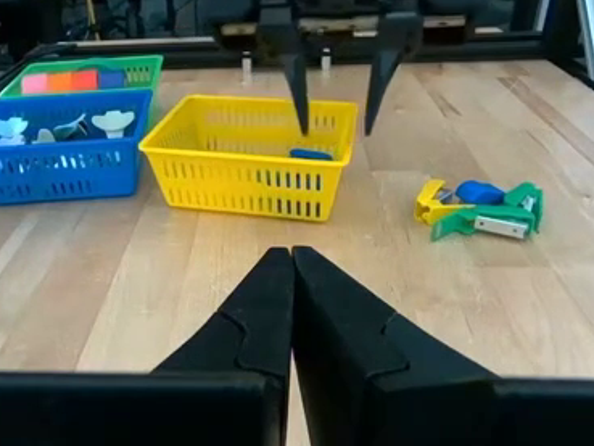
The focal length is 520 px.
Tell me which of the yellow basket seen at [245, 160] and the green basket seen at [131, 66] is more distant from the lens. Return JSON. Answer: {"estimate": "green basket"}
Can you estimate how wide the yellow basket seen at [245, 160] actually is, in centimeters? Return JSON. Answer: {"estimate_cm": 15.2}
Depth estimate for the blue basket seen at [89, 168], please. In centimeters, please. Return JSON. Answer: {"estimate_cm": 40.8}
